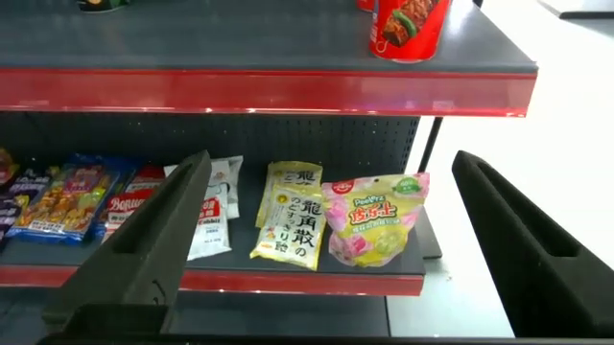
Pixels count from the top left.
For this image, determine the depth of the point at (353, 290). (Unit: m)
0.623
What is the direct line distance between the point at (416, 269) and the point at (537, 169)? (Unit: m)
1.244
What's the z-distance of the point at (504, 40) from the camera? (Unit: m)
0.330
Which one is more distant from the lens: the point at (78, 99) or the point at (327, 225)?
point at (327, 225)
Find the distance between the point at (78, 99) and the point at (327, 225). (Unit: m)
0.489
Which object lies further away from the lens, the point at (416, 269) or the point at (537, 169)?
point at (537, 169)
